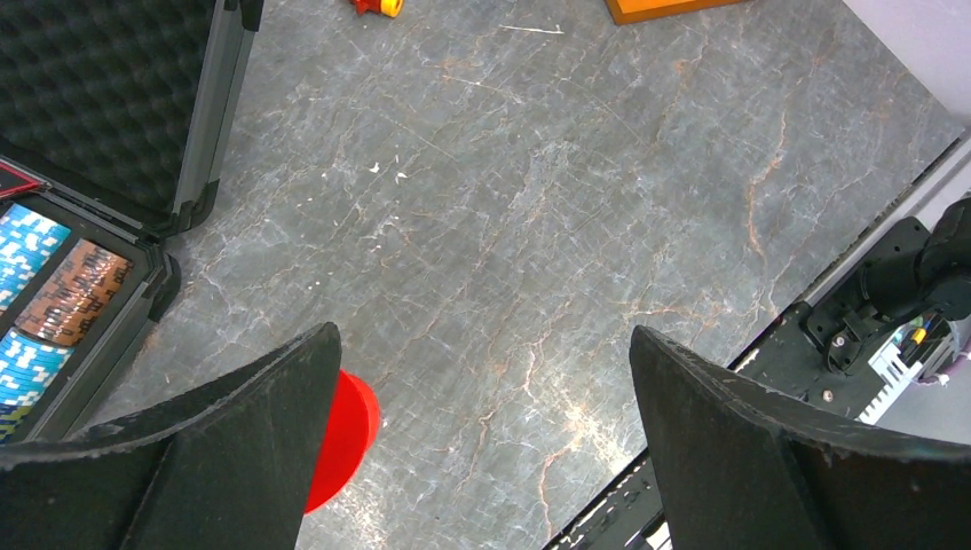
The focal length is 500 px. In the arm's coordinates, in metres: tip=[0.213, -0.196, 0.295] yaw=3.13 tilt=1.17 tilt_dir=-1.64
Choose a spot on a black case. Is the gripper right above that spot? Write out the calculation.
Black case: at (123, 69)
Where the gripper would land: (444, 391)
Gap right in the picture ≈ -0.231 m
Gap up in the picture ≈ 0.209 m
Picture right, in the arm's axes = (cos(yaw), sin(yaw)) = (cos(3.13), sin(3.13)) = (-1.000, 0.012)
Picture up, in the arm's axes = (-sin(yaw), cos(yaw)) = (-0.012, -1.000)
Move = gap right × picture right + gap up × picture up = -0.231 × (-1.000, 0.012) + 0.209 × (-0.012, -1.000) = (0.228, -0.212) m
Goal = tip + move = (0.213, -0.196) + (0.228, -0.212) = (0.441, -0.408) m
Distance to move = √(0.228² + (-0.212)²) = 0.311 m
Lined up (within 0.02 m)? 0.311 ≥ 0.02, so no
